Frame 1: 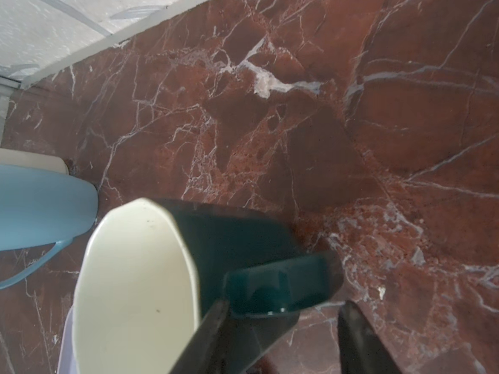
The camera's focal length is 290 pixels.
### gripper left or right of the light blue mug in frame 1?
Right.

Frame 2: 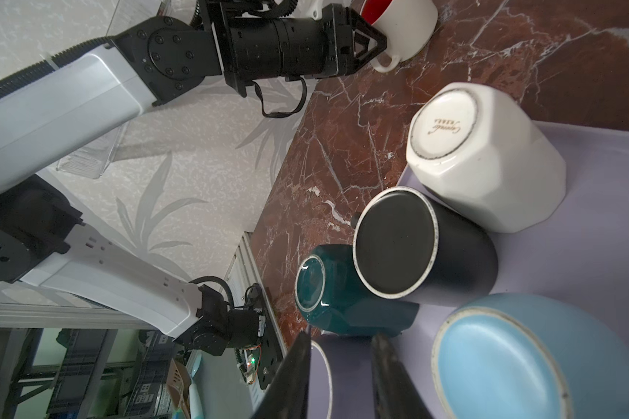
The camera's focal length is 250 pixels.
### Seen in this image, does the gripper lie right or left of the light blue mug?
Left.

